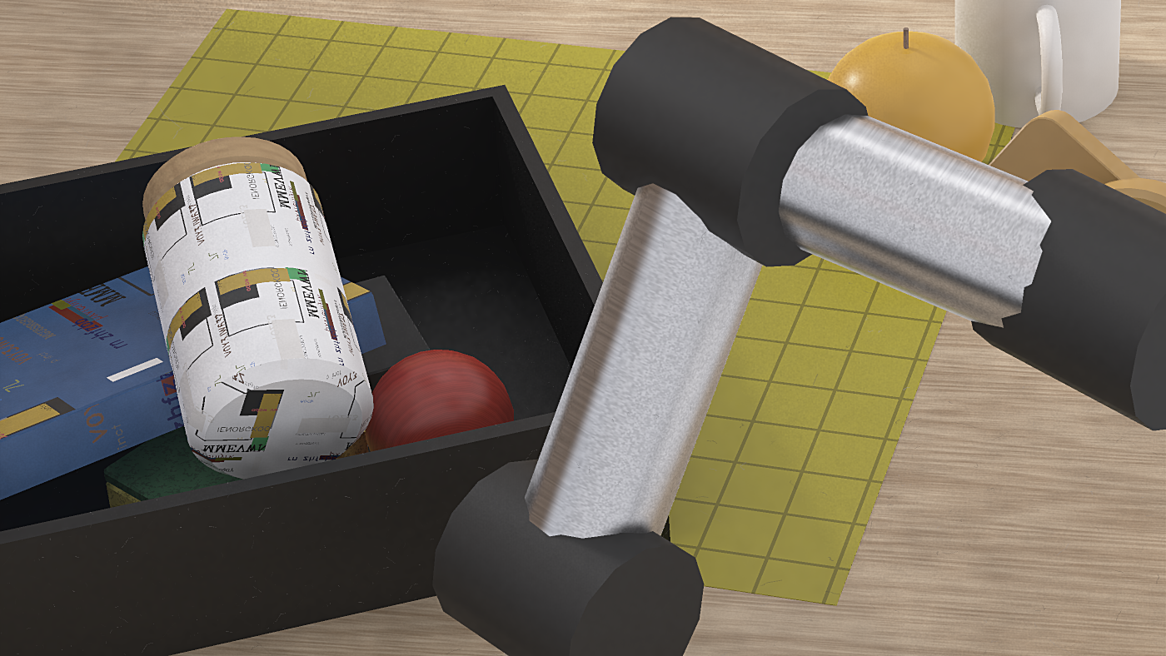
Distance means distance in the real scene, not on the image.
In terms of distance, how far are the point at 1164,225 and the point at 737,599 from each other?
12.49 inches

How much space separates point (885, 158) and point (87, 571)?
386 mm

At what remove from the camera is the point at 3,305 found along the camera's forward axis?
1.629m

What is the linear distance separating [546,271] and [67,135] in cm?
31.2

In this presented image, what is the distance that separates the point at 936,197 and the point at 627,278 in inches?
4.60

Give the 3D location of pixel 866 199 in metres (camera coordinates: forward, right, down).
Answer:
(1.226, 0.098, -0.045)

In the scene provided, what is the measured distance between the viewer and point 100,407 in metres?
1.442

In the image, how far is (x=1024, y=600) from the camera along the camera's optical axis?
4.721 ft

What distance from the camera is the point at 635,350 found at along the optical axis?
1.259 metres

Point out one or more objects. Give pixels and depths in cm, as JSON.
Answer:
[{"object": "jar", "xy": [253, 310], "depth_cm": 143.1}]

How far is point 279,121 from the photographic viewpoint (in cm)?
177.1

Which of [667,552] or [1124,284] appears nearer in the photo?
[1124,284]

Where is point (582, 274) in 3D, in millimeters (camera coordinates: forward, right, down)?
(1515, 0, -23)

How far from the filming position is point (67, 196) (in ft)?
5.269

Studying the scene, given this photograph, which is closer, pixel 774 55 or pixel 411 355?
pixel 774 55

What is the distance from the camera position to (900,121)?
1.628m

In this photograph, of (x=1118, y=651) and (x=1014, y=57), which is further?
(x=1014, y=57)

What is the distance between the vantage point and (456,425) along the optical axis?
4.830ft
